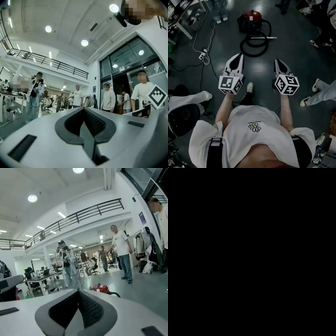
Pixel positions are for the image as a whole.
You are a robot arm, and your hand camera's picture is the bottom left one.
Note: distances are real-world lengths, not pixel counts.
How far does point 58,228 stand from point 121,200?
13.595 ft

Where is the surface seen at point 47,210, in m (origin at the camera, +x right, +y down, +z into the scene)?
(-2.645, -3.104, 4.188)

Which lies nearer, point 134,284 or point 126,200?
point 134,284

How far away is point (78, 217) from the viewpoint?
3.78 m

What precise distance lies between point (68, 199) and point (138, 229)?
4.44 meters

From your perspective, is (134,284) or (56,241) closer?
(134,284)

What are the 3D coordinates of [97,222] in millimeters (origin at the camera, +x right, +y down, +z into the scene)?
(697, -1508, 3318)

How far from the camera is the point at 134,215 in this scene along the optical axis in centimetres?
262.2

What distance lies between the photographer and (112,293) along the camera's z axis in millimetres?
1143

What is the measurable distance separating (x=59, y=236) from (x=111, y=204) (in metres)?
3.56

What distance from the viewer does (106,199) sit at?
3.36 meters

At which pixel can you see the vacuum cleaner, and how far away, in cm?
[102,287], 119.2 cm

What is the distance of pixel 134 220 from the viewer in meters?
2.73

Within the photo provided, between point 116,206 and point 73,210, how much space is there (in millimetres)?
2537

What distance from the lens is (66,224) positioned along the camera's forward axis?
13.080 feet

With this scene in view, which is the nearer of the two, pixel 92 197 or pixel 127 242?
pixel 127 242

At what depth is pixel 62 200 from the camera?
386.5 cm

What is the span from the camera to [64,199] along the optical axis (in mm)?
3840
